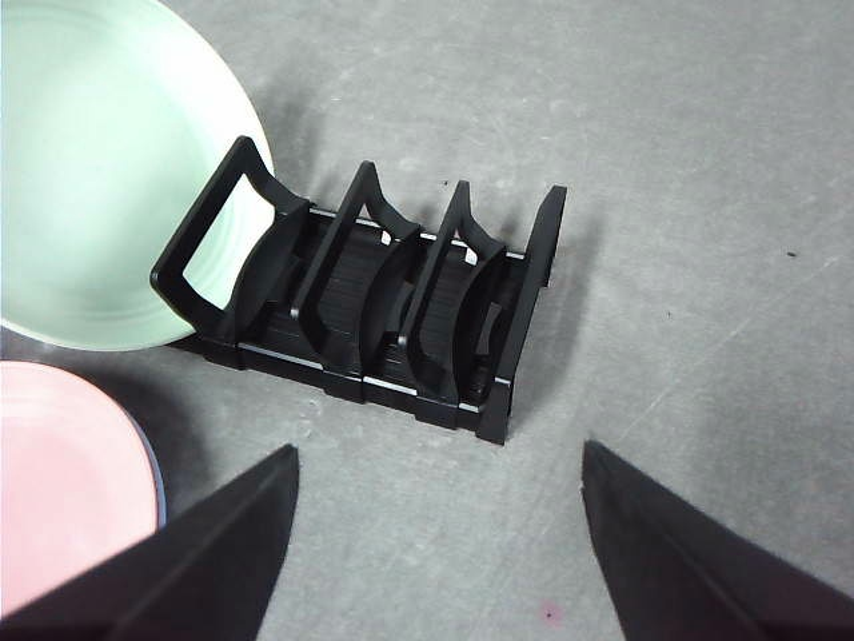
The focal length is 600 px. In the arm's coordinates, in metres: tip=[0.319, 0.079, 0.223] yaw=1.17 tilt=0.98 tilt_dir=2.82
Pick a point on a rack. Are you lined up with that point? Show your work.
Rack: pixel (387, 295)
Going straight down, the gripper lands at: (482, 619)
Gap right in the image ≈ -0.049 m
Gap up in the image ≈ 0.168 m
Image right, in the arm's axes = (cos(yaw), sin(yaw)) = (cos(1.17), sin(1.17)) = (0.390, 0.921)
Image up, in the arm's axes = (-sin(yaw), cos(yaw)) = (-0.921, 0.390)
Move = gap right × image right + gap up × image up = -0.049 × (0.390, 0.921) + 0.168 × (-0.921, 0.390) = (-0.174, 0.020) m
New position = tip + move = (0.319, 0.079) + (-0.174, 0.020) = (0.145, 0.099) m
Length of the move = √((-0.174)² + 0.020²) = 0.175 m
Lined up (within 0.02 m)? 0.175 ≥ 0.02, so no
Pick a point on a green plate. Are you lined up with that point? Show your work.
Green plate: pixel (94, 160)
Going straight down, the gripper lands at: (482, 619)
Gap right in the image ≈ -0.204 m
Gap up in the image ≈ 0.214 m
Image right, in the arm's axes = (cos(yaw), sin(yaw)) = (cos(1.17), sin(1.17)) = (0.390, 0.921)
Image up, in the arm's axes = (-sin(yaw), cos(yaw)) = (-0.921, 0.390)
Move = gap right × image right + gap up × image up = -0.204 × (0.390, 0.921) + 0.214 × (-0.921, 0.390) = (-0.277, -0.104) m
New position = tip + move = (0.319, 0.079) + (-0.277, -0.104) = (0.042, -0.025) m
Length of the move = √((-0.277)² + (-0.104)²) = 0.296 m
Lined up (within 0.02 m)? 0.296 ≥ 0.02, so no
